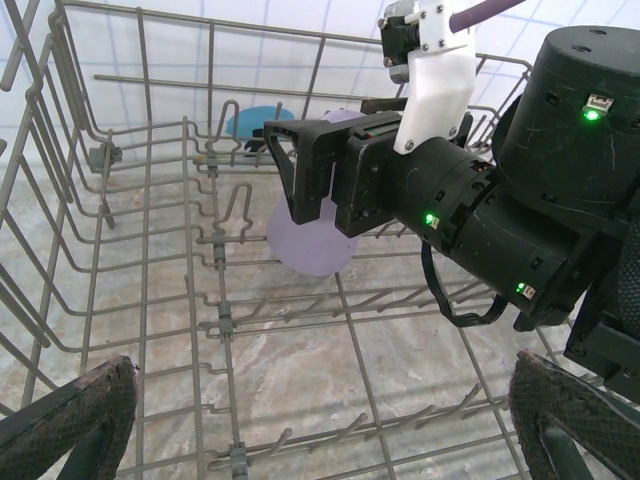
Operator: The lavender cup @ (312,240): more than 190 mm from the lens or not?
A. Yes
B. No
Robot: A
Operator: The spot at pixel (438,143): more than 100 mm from the lens or not?
A. No
B. Yes
Robot: B
Operator: The spot at pixel (153,47): more than 700 mm from the lens or not?
A. Yes
B. No
Robot: B
Operator: The spot at pixel (556,305): more than 80 mm from the lens or not?
A. No
B. Yes
Robot: B
